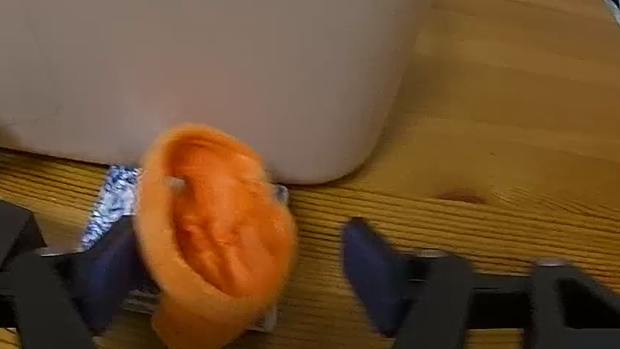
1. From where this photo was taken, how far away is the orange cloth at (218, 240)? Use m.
Roughly 0.138 metres
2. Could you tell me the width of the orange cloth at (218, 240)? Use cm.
Roughly 4.0 centimetres
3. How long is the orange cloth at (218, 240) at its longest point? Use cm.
Roughly 6.1 centimetres
